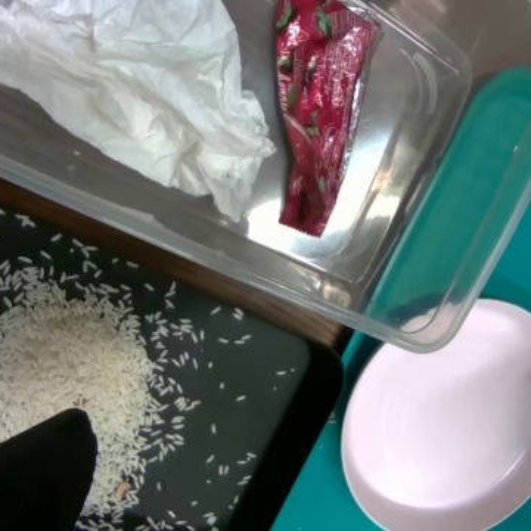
Work out how far left or right the plate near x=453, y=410 is from the claw. Give it in m.
right 0.097 meters
if the hand moves 0.29 meters straight ahead, does it still fall short of the plate
Return a boolean.
false
